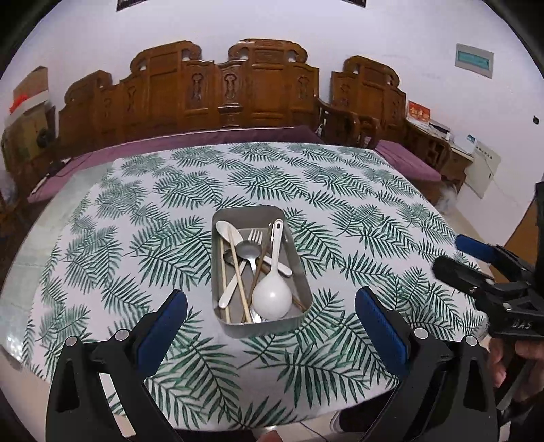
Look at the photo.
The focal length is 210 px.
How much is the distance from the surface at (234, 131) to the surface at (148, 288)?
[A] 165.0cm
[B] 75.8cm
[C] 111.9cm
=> C
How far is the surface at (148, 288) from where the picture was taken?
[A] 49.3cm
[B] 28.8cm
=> B
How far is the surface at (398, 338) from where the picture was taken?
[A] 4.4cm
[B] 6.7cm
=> B
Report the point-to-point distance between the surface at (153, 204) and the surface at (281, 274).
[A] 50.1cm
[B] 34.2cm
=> B
